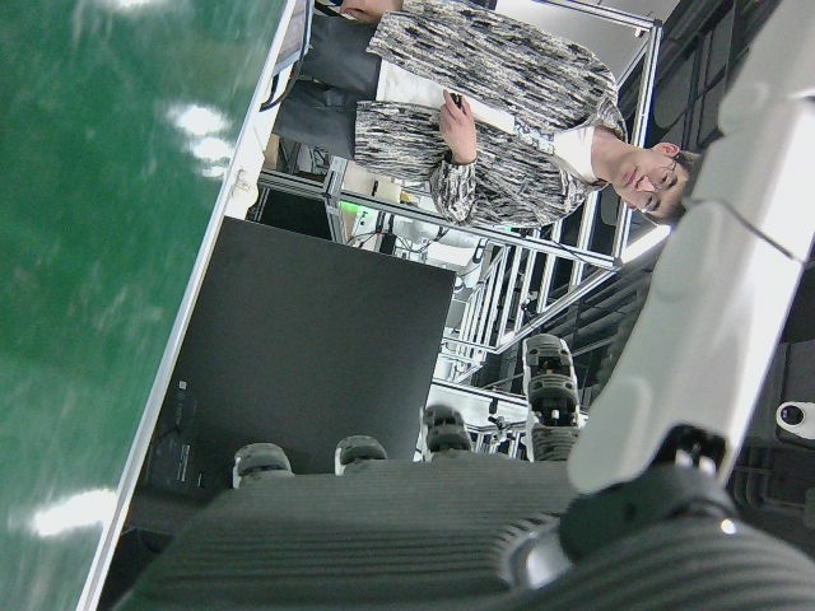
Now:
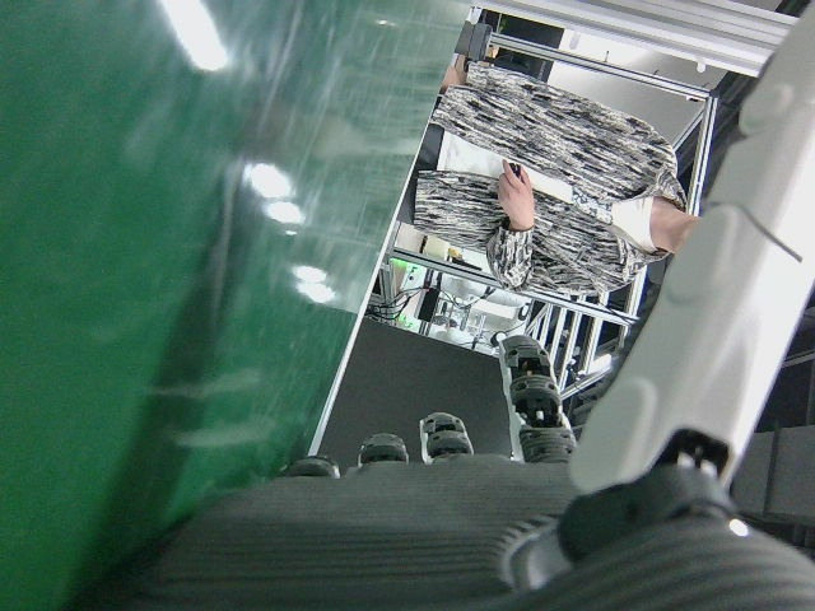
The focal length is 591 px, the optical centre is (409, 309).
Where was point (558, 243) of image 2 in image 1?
[501, 176]
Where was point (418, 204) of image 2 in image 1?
[358, 137]
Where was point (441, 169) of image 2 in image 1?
[380, 100]
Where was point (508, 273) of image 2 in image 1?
[452, 207]
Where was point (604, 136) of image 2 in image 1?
[545, 63]
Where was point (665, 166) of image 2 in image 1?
[606, 94]
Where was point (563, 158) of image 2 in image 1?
[504, 87]
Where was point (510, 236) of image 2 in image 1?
[453, 169]
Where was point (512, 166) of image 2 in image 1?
[453, 96]
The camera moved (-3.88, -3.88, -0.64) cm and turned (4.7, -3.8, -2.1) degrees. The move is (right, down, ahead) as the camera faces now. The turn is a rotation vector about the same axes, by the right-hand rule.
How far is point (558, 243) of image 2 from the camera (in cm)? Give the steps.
In image 1: (501, 176)
Lens distortion: small
With the camera's turn undone = (501, 176) rotated by (-4.7, 3.8, 2.1) degrees = (544, 229)
Parallax in x = 544 - 558 = -14 px
Pixels from centre = 544 - 409 = 135 px
Depth = (focal length * move right - pixels from centre * move ahead) / parallax = (591 * (-3.88) - 135 * (-0.64)) / (-14) = (-2293.08 - (-86.4)) / (-14) = -2206.68 / (-14) = 157.6 cm
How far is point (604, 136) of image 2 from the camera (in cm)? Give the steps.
In image 1: (545, 63)
Lens distortion: small
With the camera's turn undone = (545, 63) rotated by (-4.7, 3.8, 2.1) degrees = (590, 120)
Parallax in y = 120 - 136 = -16 px
Pixels from centre = 120 - 309 = -189 px
Depth = (focal length * move down - pixels from centre * move ahead) / parallax = (591 * (-3.88) - (-189) * (-0.64)) / (-16) = (-2293.08 - 120.96) / (-16) = -2414.04 / (-16) = 150.9 cm
